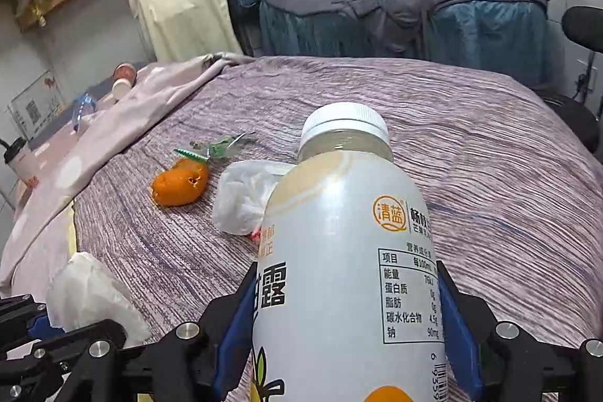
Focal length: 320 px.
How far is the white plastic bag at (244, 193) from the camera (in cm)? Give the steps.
True size ≈ 7.1 cm
Edge pixels: (223, 231), (263, 160)
Size in pixels = √((263 - 223)² + (231 - 160)²) = 81 px
Depth = focal length × true size / size in pixels = 320 × 7.1 / 81 = 28.0 cm
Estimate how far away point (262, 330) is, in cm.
8.1
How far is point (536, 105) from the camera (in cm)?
27.5
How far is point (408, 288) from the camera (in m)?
0.083
